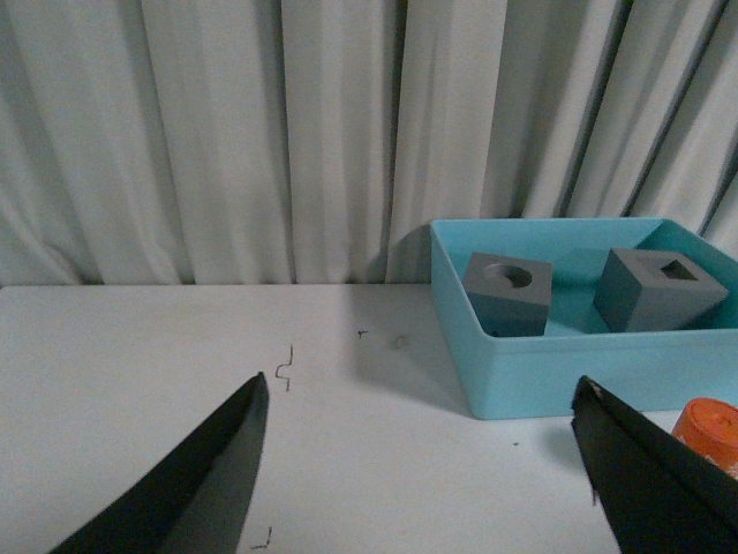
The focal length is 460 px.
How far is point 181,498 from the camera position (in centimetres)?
6.5

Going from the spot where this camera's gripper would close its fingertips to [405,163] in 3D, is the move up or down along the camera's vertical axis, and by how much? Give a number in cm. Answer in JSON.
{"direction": "up", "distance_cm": 15.9}

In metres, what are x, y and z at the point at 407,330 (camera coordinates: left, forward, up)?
(-0.046, 0.546, -0.055)

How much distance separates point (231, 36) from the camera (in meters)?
0.451

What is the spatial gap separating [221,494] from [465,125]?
498 mm

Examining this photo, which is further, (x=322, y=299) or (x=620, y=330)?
(x=322, y=299)

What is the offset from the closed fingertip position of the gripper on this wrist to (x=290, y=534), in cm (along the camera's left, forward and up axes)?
(6.7, 23.6, -16.4)

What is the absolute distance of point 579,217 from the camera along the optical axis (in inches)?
23.13

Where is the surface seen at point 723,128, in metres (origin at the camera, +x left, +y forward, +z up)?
(-0.410, 0.527, 0.179)

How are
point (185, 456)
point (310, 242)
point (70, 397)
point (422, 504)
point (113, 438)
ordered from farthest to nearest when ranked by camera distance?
point (310, 242), point (70, 397), point (113, 438), point (422, 504), point (185, 456)

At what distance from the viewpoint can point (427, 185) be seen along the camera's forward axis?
0.542 meters

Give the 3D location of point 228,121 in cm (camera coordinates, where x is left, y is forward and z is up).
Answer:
(15.2, 49.7, 17.6)

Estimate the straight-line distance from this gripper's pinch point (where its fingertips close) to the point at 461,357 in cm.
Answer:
36.5

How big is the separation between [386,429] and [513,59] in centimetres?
40.6

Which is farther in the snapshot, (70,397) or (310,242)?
(310,242)

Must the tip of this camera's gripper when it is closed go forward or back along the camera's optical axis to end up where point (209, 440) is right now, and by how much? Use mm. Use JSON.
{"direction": "back", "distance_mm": 25}

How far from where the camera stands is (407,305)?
59.0cm

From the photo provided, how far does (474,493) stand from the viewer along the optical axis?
367 mm

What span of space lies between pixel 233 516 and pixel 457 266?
53.7cm

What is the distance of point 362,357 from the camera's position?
1.658 ft

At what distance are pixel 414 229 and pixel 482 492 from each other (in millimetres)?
319

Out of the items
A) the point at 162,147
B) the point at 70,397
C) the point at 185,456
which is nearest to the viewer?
the point at 185,456

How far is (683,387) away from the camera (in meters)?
0.425

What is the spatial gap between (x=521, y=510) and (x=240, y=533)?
33.3 centimetres

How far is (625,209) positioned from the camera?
0.597 meters

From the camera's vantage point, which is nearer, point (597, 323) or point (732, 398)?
point (732, 398)

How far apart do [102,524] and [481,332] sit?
0.342 m
